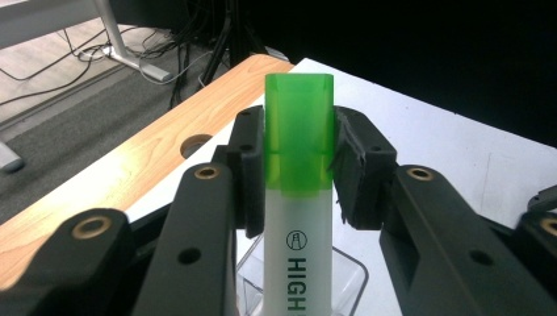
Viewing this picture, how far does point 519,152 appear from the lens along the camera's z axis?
1.256 ft

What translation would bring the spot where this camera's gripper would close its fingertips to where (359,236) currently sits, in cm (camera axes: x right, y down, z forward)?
(7.2, 7.9, 16.5)

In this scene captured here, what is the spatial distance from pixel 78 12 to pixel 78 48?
653 millimetres

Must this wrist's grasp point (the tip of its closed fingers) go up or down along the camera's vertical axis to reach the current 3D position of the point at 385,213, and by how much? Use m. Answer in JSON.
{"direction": "down", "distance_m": 0.020}

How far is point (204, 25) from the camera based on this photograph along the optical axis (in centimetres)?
219.8

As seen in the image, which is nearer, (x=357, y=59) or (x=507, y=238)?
(x=507, y=238)

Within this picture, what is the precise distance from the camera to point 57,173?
51.70 inches

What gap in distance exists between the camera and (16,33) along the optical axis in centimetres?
142.9

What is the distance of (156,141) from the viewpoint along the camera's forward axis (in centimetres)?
38.6

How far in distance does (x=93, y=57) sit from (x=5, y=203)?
1302 millimetres

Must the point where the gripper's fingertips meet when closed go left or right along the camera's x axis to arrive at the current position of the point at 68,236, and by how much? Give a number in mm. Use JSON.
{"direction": "left", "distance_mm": 45}

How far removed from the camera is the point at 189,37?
2.270 metres

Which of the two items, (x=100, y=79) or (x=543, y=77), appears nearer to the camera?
(x=543, y=77)

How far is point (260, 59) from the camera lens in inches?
22.15

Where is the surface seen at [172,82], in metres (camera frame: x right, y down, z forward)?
(-0.713, -0.510, 1.913)

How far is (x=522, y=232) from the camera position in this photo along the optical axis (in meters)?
0.061

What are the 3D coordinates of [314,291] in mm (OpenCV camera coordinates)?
(12, 44, 94)

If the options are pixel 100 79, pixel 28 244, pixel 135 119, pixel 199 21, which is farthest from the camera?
pixel 199 21

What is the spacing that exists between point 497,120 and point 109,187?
806 millimetres

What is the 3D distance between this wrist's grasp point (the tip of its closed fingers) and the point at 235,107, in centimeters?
35.7

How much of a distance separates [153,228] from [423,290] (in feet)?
0.205

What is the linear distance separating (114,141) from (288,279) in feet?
5.379

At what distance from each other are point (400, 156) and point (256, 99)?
0.223m

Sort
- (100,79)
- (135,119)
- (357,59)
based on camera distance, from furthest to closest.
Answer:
1. (100,79)
2. (135,119)
3. (357,59)

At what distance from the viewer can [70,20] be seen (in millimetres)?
1607

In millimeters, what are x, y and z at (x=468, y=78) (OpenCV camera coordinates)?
(453, -191, 676)
